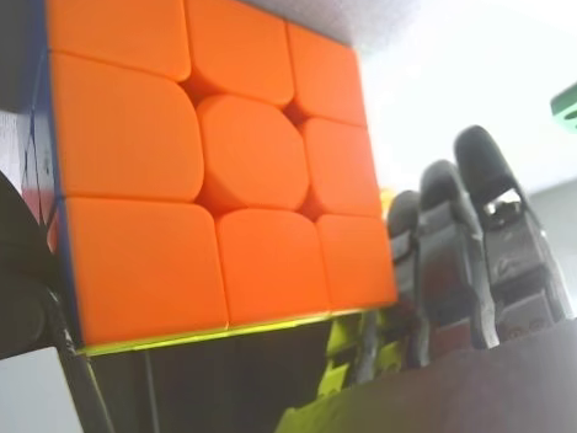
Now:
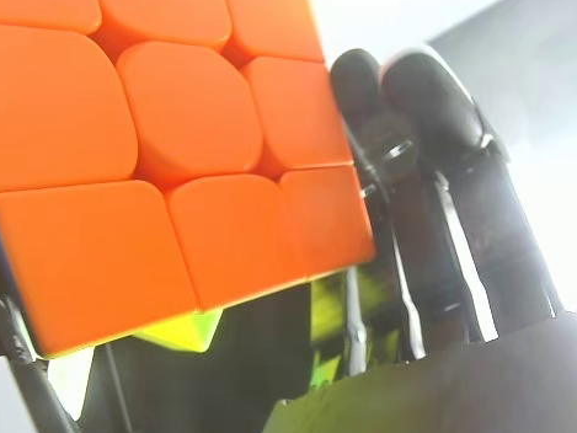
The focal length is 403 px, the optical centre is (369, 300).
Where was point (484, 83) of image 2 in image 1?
[555, 245]
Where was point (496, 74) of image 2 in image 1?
[567, 240]
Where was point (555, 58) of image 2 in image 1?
out of view
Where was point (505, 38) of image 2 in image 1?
[576, 211]
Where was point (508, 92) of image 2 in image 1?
out of view
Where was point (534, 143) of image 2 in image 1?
out of view
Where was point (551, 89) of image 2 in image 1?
out of view
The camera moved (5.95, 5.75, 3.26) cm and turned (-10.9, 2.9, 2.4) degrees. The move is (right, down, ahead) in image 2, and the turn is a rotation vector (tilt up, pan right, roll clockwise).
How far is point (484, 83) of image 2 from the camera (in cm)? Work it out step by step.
Match in image 1: (555, 245)
Lens distortion: small
Corrected for the turn = (555, 245) rotated by (10.9, -2.9, -2.4) degrees = (535, 158)
Disparity in y = 158 − 83 = 75 px
Pixels from centre = 158 − 300 = -142 px
Depth = (focal length × move down − pixels from centre × move ahead) ÷ disparity = (403 × 5.75 − (-142) × 3.26) ÷ 75 = (2317.25 − (-462.92)) ÷ 75 = 2780.17 ÷ 75 = 37.1 cm
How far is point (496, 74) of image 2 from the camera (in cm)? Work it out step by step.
Match in image 1: (567, 240)
Lens distortion: small
Corrected for the turn = (567, 240) rotated by (10.9, -2.9, -2.4) degrees = (547, 153)
Disparity in y = 153 − 74 = 79 px
Pixels from centre = 153 − 300 = -147 px
Depth = (focal length × move down − pixels from centre × move ahead) ÷ disparity = (403 × 5.75 − (-147) × 3.26) ÷ 79 = (2317.25 − (-479.22)) ÷ 79 = 2796.47 ÷ 79 = 35.4 cm
